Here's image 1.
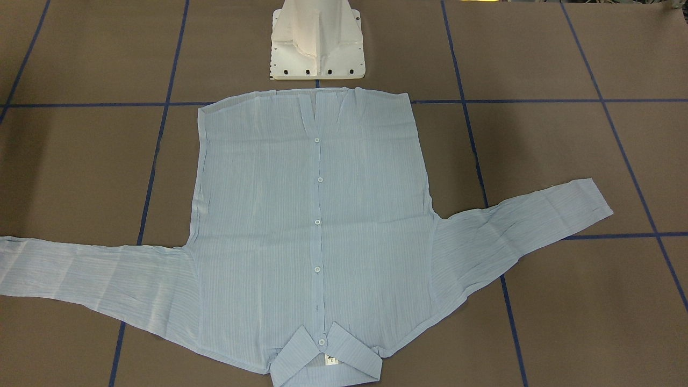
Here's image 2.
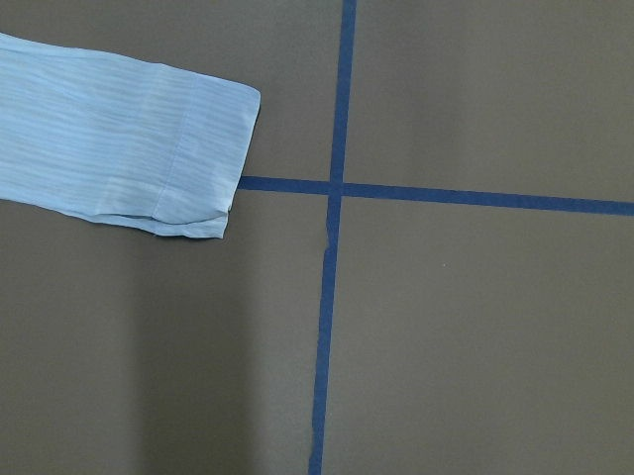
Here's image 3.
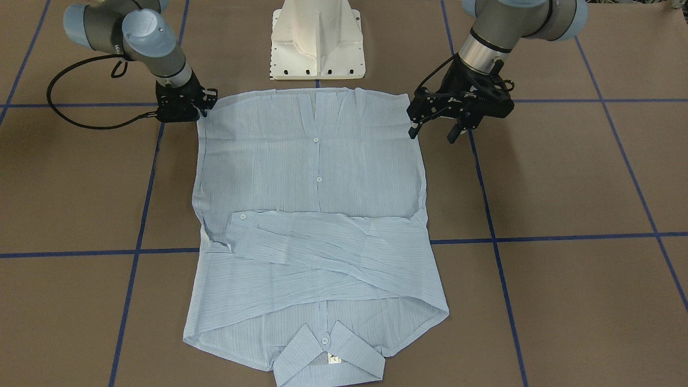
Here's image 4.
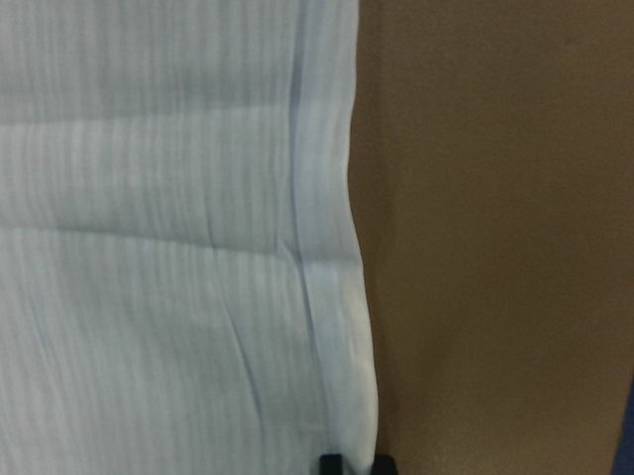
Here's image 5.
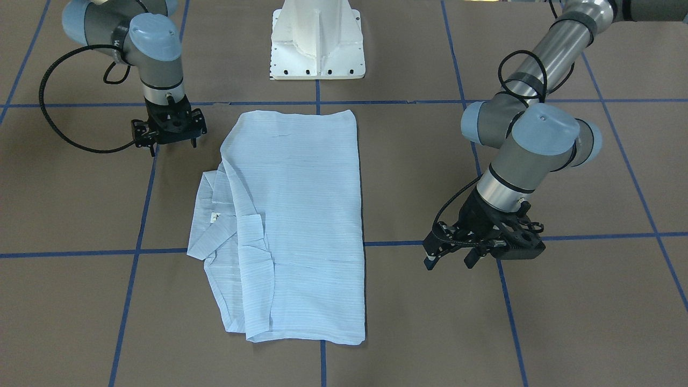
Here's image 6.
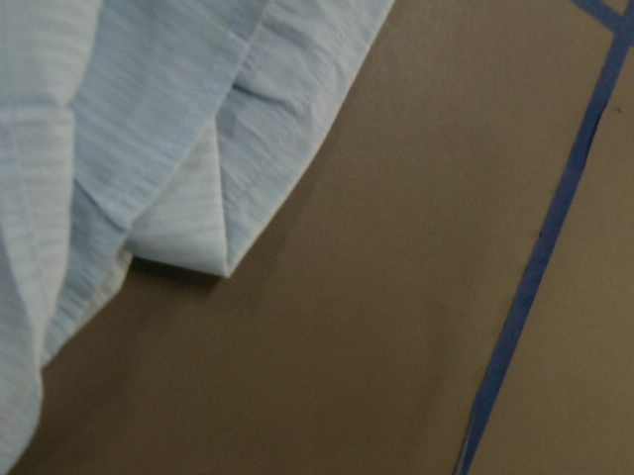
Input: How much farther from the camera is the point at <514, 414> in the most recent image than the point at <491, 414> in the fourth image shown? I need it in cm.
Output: 5.0 cm
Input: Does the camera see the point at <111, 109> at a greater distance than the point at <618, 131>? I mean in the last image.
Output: no
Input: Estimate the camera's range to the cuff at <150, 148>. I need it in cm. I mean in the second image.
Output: ~33.6 cm
